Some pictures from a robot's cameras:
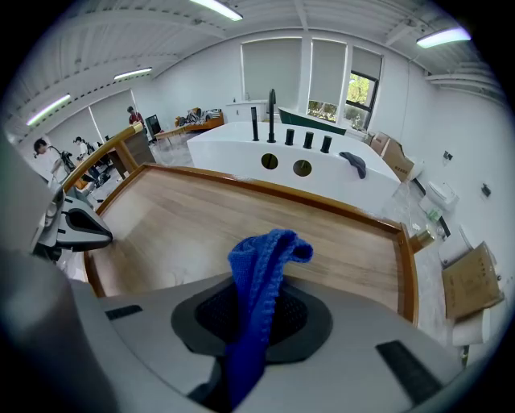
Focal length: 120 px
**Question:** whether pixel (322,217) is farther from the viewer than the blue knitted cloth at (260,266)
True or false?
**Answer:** True.

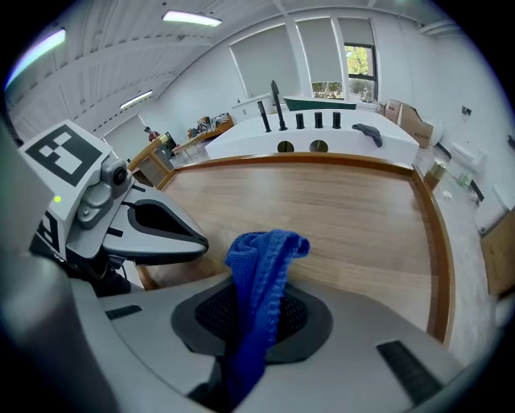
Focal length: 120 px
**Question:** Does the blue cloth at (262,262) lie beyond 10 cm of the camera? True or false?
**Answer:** False.

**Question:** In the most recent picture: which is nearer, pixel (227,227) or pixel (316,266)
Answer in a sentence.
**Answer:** Of the two, pixel (227,227) and pixel (316,266), the one nearest the camera is pixel (316,266).

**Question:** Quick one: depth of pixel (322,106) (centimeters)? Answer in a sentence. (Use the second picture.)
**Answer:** Pixel (322,106) has a depth from the camera of 140.3 cm.

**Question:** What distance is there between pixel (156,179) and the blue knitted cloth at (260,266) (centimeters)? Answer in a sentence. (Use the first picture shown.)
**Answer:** In the real scene, pixel (156,179) and the blue knitted cloth at (260,266) are separated by 32.9 cm, point to point.

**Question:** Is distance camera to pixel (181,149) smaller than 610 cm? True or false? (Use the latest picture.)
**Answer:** True.

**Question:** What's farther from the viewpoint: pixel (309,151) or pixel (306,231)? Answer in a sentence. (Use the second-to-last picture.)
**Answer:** Between pixel (309,151) and pixel (306,231), the object deeper in the scene is pixel (309,151).

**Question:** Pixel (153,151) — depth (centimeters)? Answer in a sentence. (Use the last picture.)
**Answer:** The distance between the lens and pixel (153,151) is 32.8 cm.

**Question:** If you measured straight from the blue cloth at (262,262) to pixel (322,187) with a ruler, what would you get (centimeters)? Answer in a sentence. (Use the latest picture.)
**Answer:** Measured point to point, the blue cloth at (262,262) and pixel (322,187) are 13.2 cm apart.

